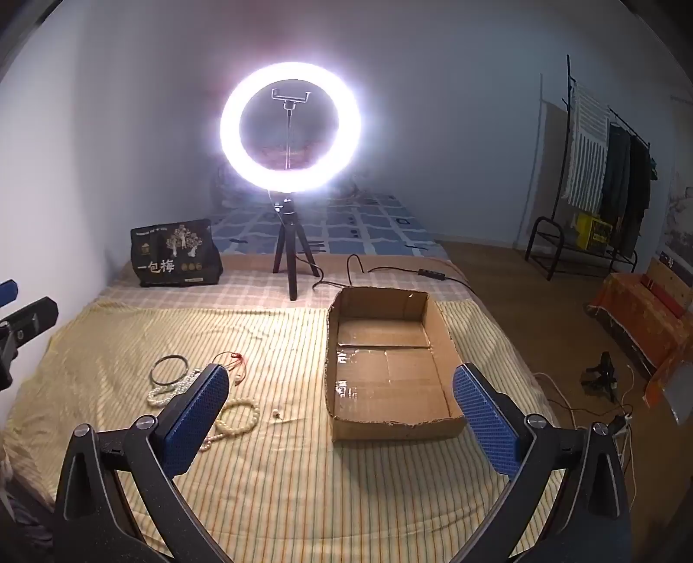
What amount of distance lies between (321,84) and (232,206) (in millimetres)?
977

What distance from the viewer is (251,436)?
27.6cm

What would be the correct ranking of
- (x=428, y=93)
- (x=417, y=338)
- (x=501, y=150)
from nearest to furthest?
(x=417, y=338)
(x=428, y=93)
(x=501, y=150)

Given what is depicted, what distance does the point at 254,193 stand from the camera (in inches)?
46.90

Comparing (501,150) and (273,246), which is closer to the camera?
(273,246)

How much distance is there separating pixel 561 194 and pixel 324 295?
6.077 feet

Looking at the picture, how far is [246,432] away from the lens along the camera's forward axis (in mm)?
281

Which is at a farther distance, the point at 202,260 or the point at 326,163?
the point at 202,260

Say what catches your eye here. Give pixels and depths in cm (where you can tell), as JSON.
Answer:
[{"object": "bangle", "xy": [169, 370]}, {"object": "open cardboard box", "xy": [390, 368], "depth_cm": 38.1}, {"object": "clothes rack", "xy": [607, 182]}]

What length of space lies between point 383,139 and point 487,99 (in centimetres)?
86.3

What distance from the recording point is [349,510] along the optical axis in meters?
0.205

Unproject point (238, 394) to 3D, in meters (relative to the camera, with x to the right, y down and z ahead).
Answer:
(-0.142, 0.147, 0.328)

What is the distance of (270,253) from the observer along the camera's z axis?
0.764 m

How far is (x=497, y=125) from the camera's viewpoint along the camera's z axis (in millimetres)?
1408

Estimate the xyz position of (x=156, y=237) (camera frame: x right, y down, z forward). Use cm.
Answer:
(-43.9, -12.1, 51.8)

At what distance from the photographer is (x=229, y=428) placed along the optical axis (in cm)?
27.5

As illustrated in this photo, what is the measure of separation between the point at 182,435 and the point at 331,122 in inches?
19.92

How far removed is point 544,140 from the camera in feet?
4.582
